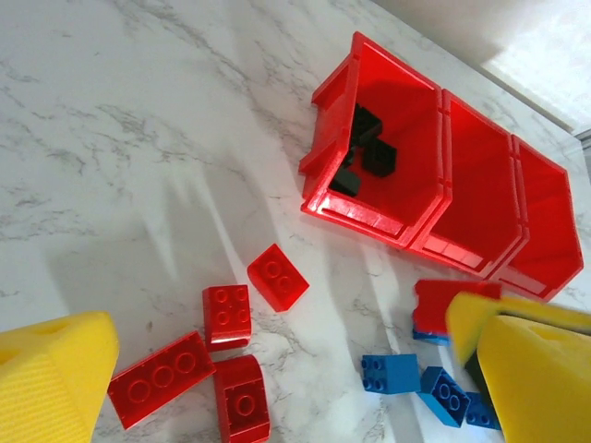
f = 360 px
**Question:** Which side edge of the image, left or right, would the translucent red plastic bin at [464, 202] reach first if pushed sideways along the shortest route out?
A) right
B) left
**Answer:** A

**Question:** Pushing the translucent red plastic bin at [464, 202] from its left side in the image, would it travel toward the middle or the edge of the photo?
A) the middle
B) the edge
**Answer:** B

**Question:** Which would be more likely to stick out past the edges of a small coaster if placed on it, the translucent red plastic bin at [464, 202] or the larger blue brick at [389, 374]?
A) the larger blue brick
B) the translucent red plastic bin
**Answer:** B

